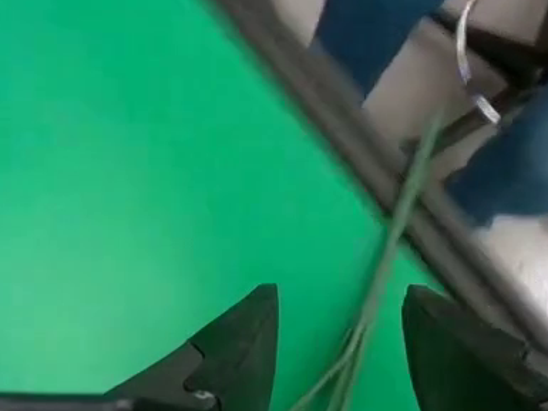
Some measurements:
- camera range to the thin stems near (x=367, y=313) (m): 0.162
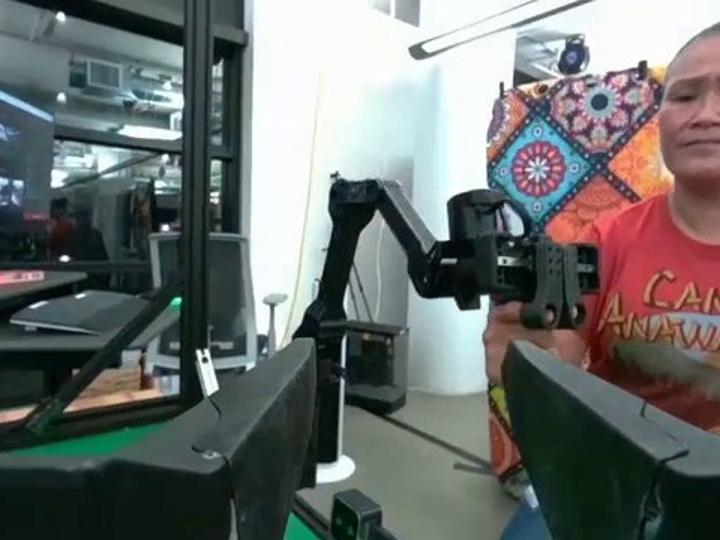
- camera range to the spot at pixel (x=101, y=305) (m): 1.303
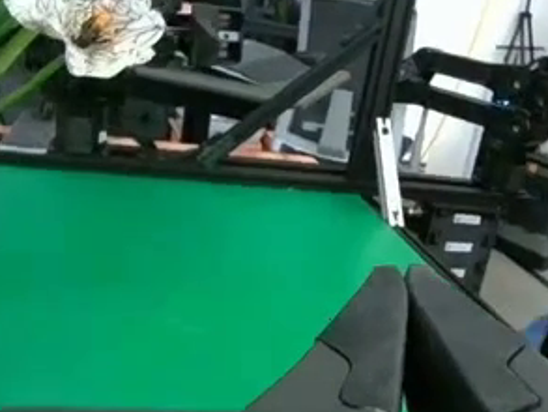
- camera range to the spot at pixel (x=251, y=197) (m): 0.744
